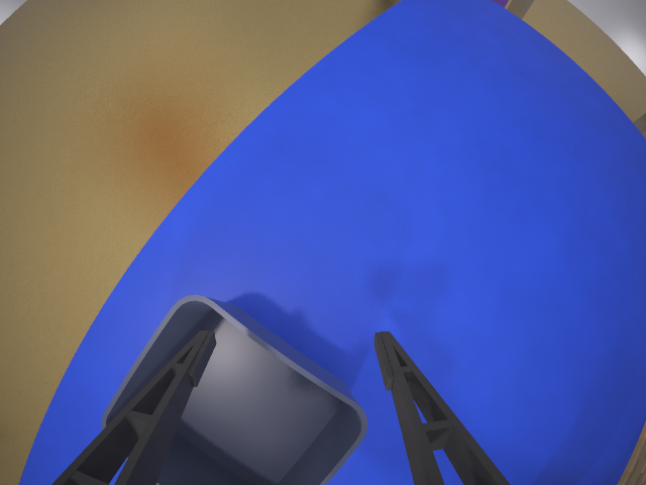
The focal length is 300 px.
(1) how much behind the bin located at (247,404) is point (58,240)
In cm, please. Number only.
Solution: 64.2
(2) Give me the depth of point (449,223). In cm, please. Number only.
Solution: 26.0
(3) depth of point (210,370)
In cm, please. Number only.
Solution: 21.1
